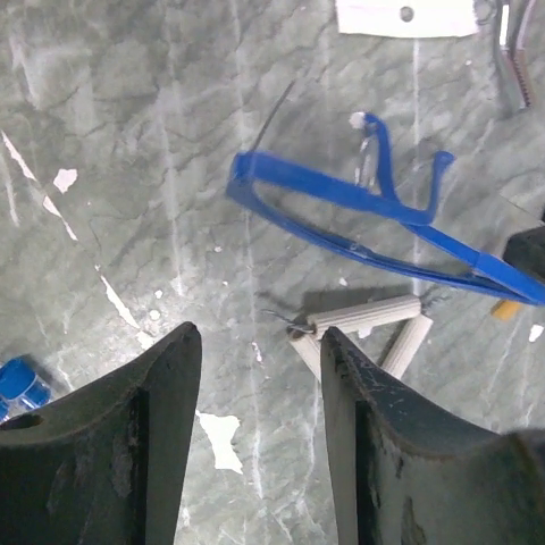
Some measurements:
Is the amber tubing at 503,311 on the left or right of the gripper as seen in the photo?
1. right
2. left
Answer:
1. right
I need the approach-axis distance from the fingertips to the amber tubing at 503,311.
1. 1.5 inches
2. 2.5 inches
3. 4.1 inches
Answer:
2. 2.5 inches
